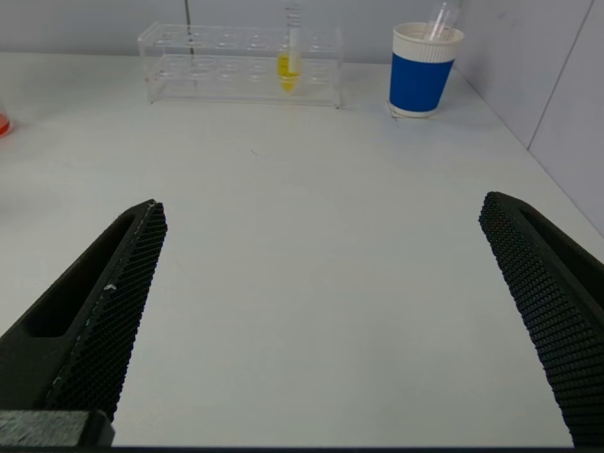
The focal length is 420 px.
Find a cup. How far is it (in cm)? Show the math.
Pixel: (424, 56)
Endpoints: (422, 117), (428, 39)
Apparent size = √((428 - 422)² + (117 - 39)²) = 78 px
True size ≈ 9.0 cm
Depth = focal length × true size / apparent size = 420 × 9.0 / 78 = 48.5 cm
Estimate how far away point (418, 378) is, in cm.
23.7
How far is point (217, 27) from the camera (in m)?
0.639
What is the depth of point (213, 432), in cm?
21.0
